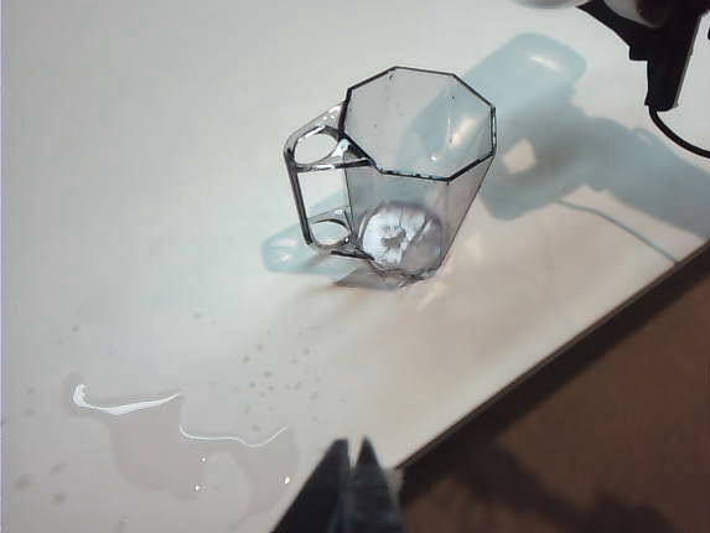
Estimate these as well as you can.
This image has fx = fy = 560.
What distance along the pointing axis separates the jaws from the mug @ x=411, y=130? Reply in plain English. The approach-axis offset between the TCP and the mug is 25.4cm.
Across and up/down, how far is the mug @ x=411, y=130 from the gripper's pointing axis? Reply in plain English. The alignment correction needed for the mug @ x=411, y=130 in the gripper frame is 1.0cm right and 2.6cm down.
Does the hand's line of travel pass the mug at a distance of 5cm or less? yes
